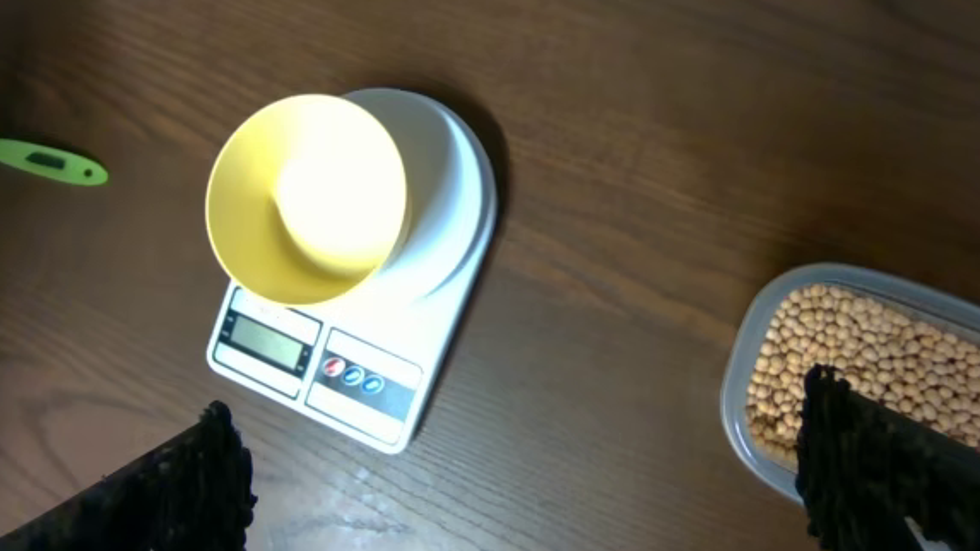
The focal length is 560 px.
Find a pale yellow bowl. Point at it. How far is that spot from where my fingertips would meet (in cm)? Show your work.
Where the fingertips would meet: pixel (503, 449), depth ~ 9.5 cm
Pale yellow bowl: pixel (306, 194), depth ~ 34.9 cm
Forward = object depth - fingertip depth = 34.9 - 9.5 = 25.4 cm
Right of the fingertips ~ -12.4 cm
Down from the fingertips ~ -6.7 cm
Distance = sqrt(forward**2 + right**2 + down**2) = sqrt(25.4**2 + (-12.4)**2 + (-6.7)**2) = 29.0 cm
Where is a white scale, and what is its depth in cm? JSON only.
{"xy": [341, 358], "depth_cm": 35.6}
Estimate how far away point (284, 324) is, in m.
0.363
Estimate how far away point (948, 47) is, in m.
0.350
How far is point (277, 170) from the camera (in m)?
0.346
